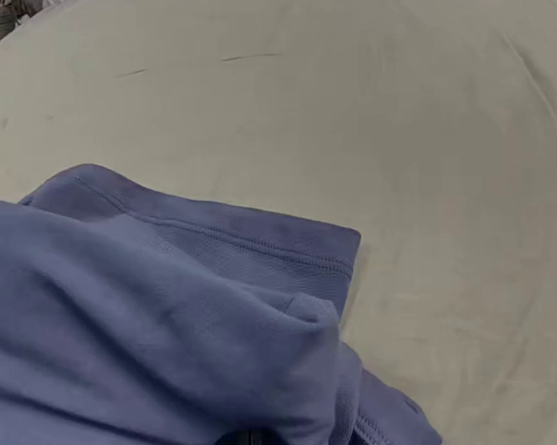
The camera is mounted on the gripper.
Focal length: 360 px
* **sensor-to-point at (136, 230) distance:** 6 inches
* **the point at (485, 168) depth:** 7 inches
* **the point at (13, 405) distance from lens:** 4 inches
* **larger camera distance the point at (9, 339) or the point at (100, 82):** The point at (100, 82)
* **nearest to cam (the point at (390, 225)|the point at (553, 344)):** The point at (553, 344)
* **spatial distance the point at (9, 339) to the point at (390, 225):** 7 inches
* **the point at (136, 230) to the point at (13, 405) dist:** 4 inches
